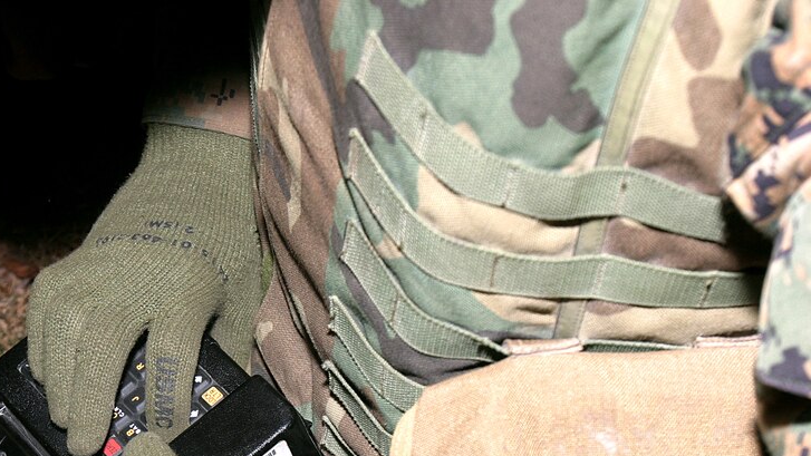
Question: Would the green knit glove at (151, 284) make it through a 18 cm-wide passage? Write 1 for yes and 0 for no.
Answer: 1

